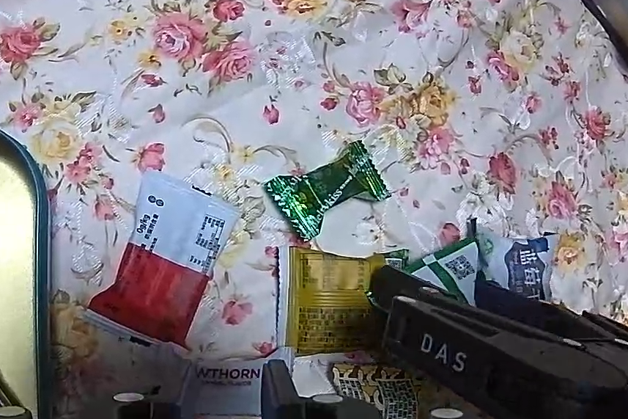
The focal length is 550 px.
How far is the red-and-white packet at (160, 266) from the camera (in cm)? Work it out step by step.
True size ≈ 7.4 cm
Edges: (131, 337), (194, 188)
Size in pixels = sqrt((194 - 131)^2 + (337 - 188)^2) = 162 px
Distance from the camera = focal length * true size / size in pixels = 550 * 7.4 / 162 = 25.1 cm
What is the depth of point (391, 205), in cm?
27.5
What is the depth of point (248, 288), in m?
0.26
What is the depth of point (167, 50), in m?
0.26
